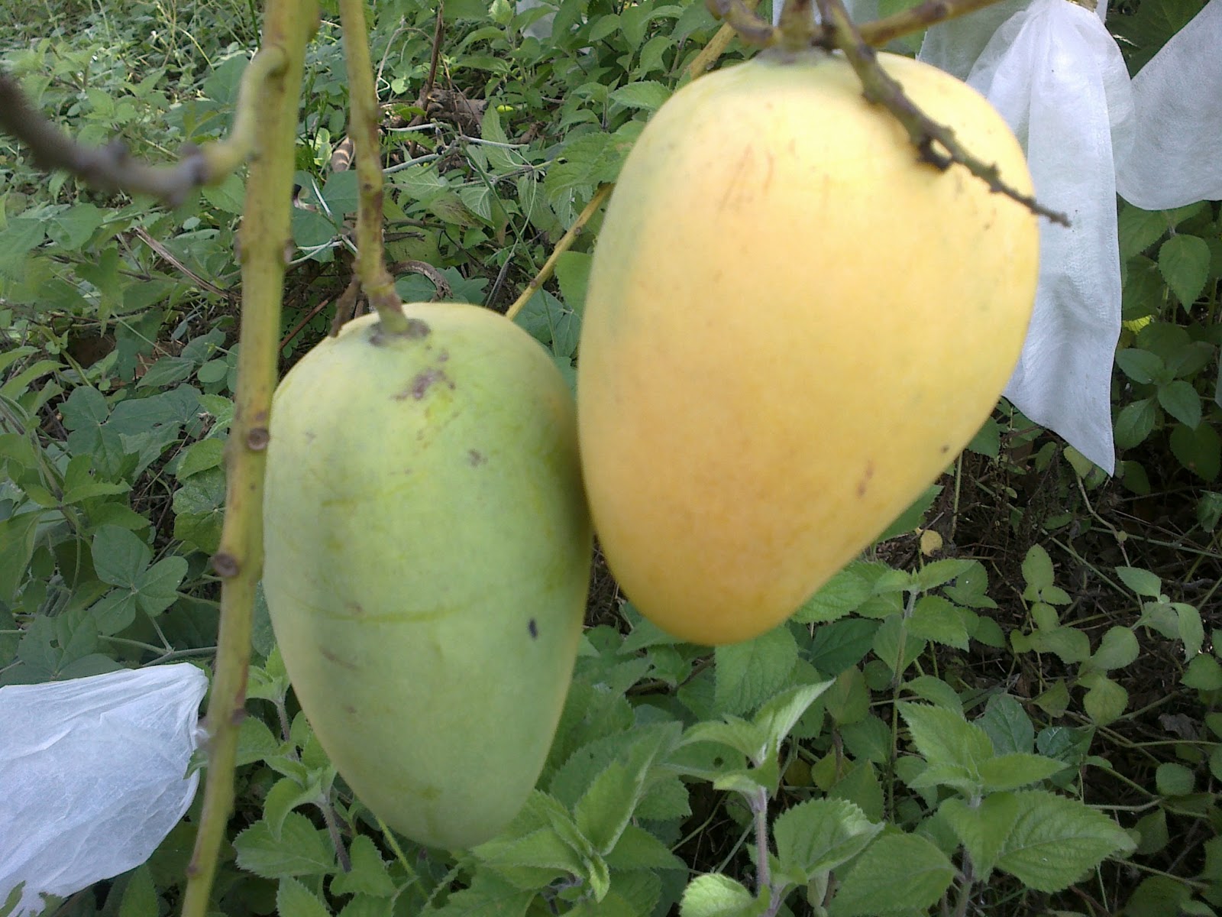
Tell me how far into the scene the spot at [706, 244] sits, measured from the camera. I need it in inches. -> approx. 11.4 in
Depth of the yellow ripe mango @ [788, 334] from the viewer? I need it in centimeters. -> approx. 28.6 cm
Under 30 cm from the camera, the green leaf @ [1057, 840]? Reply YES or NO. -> NO
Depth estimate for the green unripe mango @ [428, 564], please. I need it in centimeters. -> approx. 31.6 cm
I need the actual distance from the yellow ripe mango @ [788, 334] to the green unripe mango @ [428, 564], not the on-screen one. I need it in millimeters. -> approx. 93 mm
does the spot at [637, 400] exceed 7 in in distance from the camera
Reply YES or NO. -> YES
